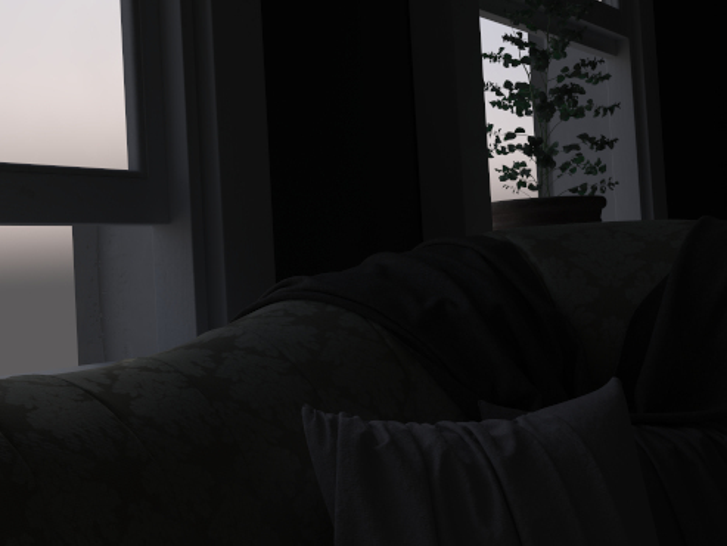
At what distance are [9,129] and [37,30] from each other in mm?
199

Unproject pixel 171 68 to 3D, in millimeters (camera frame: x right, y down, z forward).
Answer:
(-378, -403, 2562)

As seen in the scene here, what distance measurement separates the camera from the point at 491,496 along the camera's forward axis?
1.69m

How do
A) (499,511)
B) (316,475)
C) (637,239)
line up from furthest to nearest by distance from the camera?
(637,239), (316,475), (499,511)

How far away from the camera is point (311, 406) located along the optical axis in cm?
188

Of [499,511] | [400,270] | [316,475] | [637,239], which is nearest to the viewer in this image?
[499,511]

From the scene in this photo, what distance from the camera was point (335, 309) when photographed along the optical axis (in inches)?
83.0

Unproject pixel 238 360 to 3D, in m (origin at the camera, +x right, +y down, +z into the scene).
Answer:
(-0.18, 0.13, 1.88)

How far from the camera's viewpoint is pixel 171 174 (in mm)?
2569

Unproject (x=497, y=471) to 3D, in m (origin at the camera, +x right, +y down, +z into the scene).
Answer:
(0.17, 0.26, 1.70)

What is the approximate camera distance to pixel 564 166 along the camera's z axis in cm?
399

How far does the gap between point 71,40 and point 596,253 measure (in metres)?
1.04

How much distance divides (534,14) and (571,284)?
1.86 metres

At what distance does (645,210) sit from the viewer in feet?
16.4

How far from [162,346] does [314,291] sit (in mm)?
547

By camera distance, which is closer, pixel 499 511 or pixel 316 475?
pixel 499 511

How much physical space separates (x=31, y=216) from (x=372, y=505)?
920 mm

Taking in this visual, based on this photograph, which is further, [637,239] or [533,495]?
[637,239]

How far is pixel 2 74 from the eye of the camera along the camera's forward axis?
2.24 meters

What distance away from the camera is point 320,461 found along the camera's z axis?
5.58ft

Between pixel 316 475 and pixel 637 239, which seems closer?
pixel 316 475

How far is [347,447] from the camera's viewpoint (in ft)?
5.53

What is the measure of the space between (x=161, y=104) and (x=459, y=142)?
1183mm
